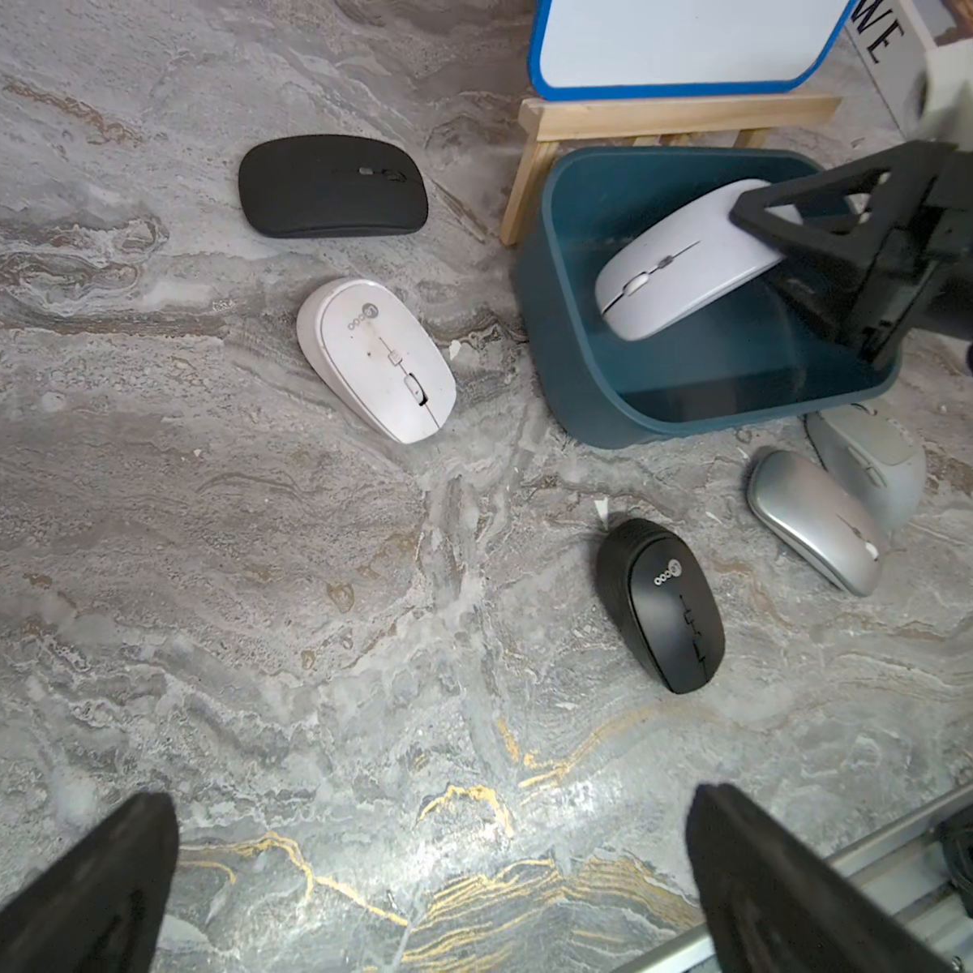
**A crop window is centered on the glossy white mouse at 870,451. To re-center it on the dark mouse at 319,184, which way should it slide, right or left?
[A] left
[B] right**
A

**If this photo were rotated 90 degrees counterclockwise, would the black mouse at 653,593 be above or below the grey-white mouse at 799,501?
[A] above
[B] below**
B

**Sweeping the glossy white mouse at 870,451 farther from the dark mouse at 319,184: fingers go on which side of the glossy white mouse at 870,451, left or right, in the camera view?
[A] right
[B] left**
B

